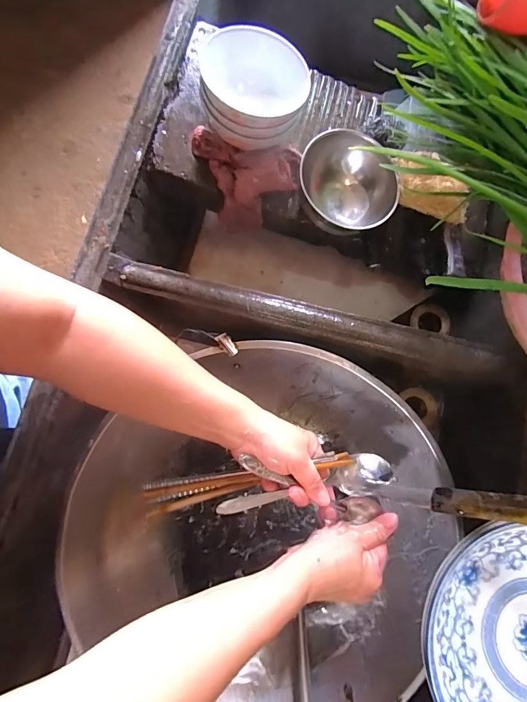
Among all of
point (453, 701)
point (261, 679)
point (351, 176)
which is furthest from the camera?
point (261, 679)

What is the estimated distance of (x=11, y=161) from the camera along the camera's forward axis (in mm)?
1286

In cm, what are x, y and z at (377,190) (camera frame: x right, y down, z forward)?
(13.2, -18.8, 41.2)

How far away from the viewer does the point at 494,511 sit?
0.984 ft

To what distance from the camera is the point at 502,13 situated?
0.279 metres

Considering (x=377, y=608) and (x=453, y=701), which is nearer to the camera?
(x=453, y=701)

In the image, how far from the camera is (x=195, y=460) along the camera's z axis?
0.498 m

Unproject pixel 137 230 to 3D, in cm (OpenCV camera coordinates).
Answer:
(-14.6, -14.4, 44.3)

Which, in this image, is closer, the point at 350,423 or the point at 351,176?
the point at 351,176

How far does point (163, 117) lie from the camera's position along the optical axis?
16.84 inches

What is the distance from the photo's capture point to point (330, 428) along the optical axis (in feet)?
1.592

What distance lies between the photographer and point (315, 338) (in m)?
0.412

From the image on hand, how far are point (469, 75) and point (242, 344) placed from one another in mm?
324

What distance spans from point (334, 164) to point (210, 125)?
15.3 centimetres

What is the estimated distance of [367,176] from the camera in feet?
1.354

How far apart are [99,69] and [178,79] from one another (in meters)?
1.355

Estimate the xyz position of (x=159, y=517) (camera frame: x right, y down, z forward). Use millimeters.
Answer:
(-127, 204, 502)

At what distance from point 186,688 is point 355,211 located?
46.8cm

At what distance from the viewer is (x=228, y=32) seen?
364 mm

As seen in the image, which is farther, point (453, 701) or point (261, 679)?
point (261, 679)

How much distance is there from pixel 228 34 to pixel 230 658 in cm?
56.4

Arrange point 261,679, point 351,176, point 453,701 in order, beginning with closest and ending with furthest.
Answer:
point 453,701, point 351,176, point 261,679

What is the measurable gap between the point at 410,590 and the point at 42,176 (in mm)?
1506
